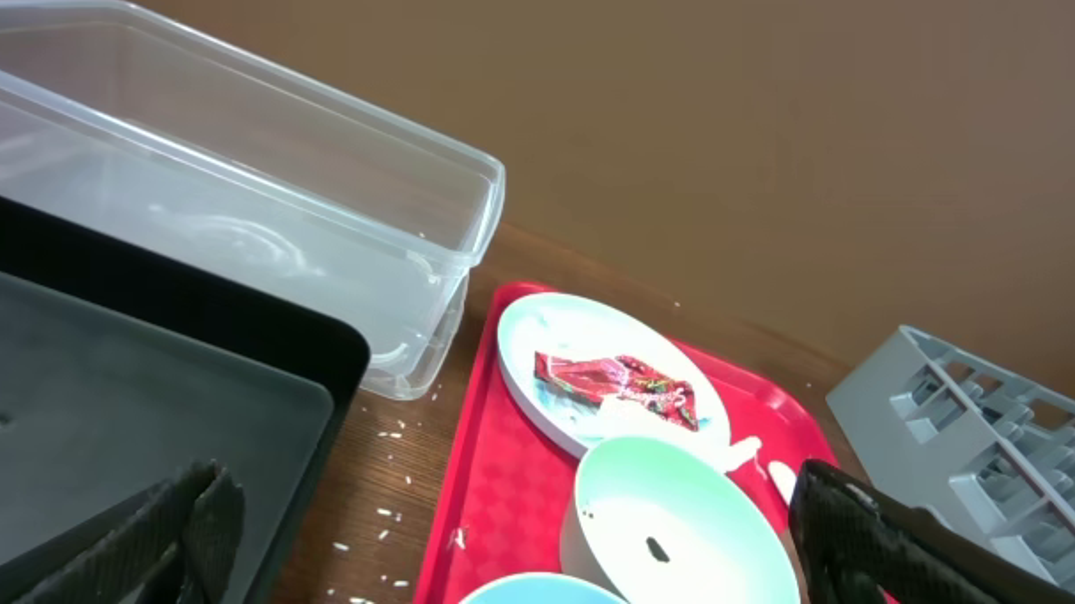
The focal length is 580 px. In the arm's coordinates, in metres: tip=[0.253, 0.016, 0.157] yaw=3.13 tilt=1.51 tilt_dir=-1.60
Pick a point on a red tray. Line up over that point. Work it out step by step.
Red tray: pixel (509, 479)
Going straight down, the gripper lands: below the image
Error right in the image ~ 0.065 m
Error up in the image ~ 0.162 m
Image right, in the arm's axes = (cos(yaw), sin(yaw)) = (cos(3.13), sin(3.13)) = (-1.000, 0.012)
Image up, in the arm's axes = (-sin(yaw), cos(yaw)) = (-0.012, -1.000)
Move = error right * image right + error up * image up = 0.065 * (-1.000, 0.012) + 0.162 * (-0.012, -1.000) = (-0.067, -0.161) m
Target = tip + move = (0.253, 0.016) + (-0.067, -0.161) = (0.186, -0.145) m
Length of the move = sqrt((-0.067)**2 + (-0.161)**2) = 0.174 m
Lined up to begin with (within 0.02 m)? 0.174 >= 0.02, so no
